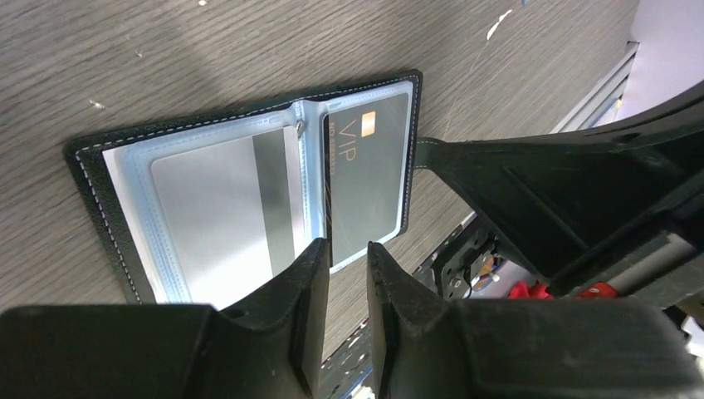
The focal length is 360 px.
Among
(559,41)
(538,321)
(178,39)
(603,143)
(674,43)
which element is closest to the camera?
(538,321)

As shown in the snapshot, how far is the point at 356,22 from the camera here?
153 millimetres

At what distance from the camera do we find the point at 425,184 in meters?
0.25

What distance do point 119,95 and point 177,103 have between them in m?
0.02

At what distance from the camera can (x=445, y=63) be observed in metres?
0.20

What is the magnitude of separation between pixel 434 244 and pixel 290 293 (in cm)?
22.5

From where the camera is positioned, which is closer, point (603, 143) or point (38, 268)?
point (38, 268)

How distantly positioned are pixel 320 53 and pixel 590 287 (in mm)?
141

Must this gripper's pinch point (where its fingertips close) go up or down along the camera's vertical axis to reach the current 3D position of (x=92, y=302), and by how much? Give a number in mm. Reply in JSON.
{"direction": "down", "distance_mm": 18}

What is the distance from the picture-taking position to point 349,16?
0.490ft

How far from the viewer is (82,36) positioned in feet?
0.32

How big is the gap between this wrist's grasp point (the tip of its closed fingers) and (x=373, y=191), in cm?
4.8

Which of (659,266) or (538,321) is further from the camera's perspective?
(659,266)

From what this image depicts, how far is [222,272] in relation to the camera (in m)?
0.15

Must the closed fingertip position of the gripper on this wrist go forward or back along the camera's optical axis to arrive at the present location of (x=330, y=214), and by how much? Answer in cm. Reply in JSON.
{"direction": "forward", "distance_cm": 2.5}

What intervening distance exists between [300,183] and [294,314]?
0.298 feet

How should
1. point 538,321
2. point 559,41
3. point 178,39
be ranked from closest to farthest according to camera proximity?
point 538,321 < point 178,39 < point 559,41

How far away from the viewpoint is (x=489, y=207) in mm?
170

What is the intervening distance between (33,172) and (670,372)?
0.14 metres

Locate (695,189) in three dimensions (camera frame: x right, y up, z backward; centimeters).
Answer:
(11.4, 0.4, -11.8)

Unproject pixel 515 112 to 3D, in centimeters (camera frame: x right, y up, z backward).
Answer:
(13.4, 7.3, -29.4)

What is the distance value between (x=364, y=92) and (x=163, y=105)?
0.08 m

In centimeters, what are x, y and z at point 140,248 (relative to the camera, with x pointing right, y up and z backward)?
(-7.4, -1.6, -12.5)

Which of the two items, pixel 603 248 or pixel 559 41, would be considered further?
pixel 559 41

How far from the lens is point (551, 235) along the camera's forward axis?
0.16 m

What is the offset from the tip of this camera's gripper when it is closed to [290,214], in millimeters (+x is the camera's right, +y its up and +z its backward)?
(-25, 12, -11)

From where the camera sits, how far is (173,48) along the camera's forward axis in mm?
112
